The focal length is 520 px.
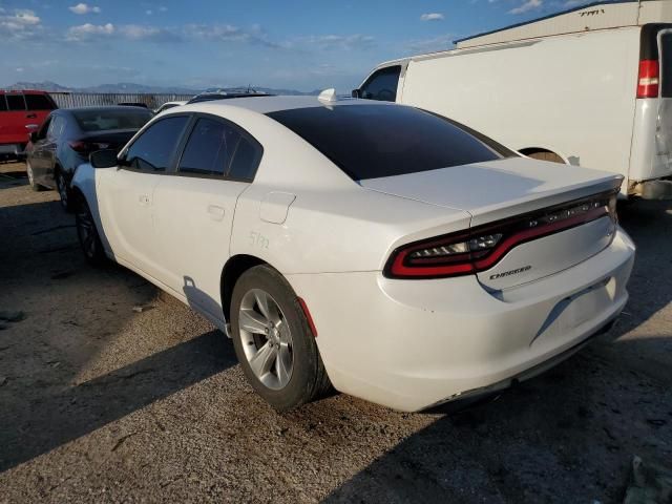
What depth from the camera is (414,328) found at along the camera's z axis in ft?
6.23

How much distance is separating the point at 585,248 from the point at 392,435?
1.24 m

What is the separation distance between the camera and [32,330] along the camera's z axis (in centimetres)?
374

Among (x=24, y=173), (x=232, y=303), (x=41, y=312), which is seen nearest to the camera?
(x=232, y=303)

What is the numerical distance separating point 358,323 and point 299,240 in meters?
0.46

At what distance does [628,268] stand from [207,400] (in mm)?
2254

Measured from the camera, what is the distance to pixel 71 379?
3057 mm

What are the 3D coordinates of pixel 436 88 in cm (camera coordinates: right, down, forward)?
(139, -227, 718)

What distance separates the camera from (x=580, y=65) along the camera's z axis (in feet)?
17.7

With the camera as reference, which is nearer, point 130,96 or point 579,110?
point 579,110

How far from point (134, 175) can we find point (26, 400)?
169 centimetres

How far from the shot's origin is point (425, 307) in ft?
6.20

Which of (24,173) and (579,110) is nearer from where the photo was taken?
(579,110)

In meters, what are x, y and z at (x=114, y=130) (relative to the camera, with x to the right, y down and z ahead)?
(-3.26, -1.79, 7.64)

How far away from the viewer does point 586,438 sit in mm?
2367

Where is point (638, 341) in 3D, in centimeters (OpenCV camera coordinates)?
(189, 56, 323)

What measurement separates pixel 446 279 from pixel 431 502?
883 mm

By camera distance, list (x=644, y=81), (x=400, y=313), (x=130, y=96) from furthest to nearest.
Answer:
(x=130, y=96) → (x=644, y=81) → (x=400, y=313)

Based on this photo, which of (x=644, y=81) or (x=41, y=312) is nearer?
(x=41, y=312)

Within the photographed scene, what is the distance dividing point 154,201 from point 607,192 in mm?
2684

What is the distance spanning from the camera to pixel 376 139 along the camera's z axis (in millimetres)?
2855

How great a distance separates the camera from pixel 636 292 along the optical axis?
401 cm

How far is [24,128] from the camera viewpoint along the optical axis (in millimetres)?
12258
